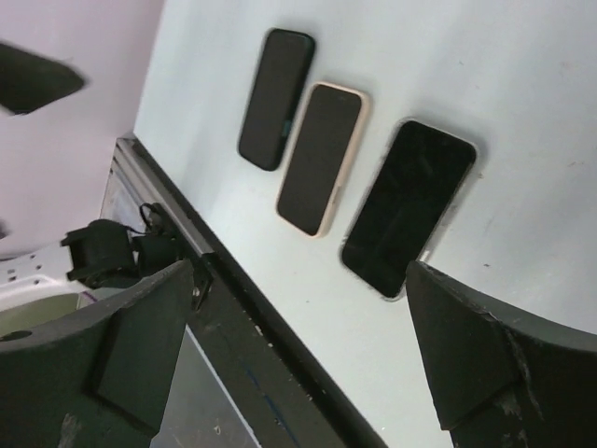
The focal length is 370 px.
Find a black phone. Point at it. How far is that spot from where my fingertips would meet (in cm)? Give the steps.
Where the fingertips would meet: pixel (299, 267), depth ≈ 14.9 cm
Black phone: pixel (427, 162), depth ≈ 29.6 cm
Forward = object depth - fingertip depth = 29.6 - 14.9 = 14.7 cm
Right of the fingertips ≈ 10.3 cm
Down from the fingertips ≈ -6.9 cm
Total distance = √(forward² + right² + down²) = √(14.7² + 10.3² + (-6.9)²) = 19.2 cm
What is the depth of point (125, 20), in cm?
60.4
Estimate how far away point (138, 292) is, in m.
0.107
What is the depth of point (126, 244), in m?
0.493
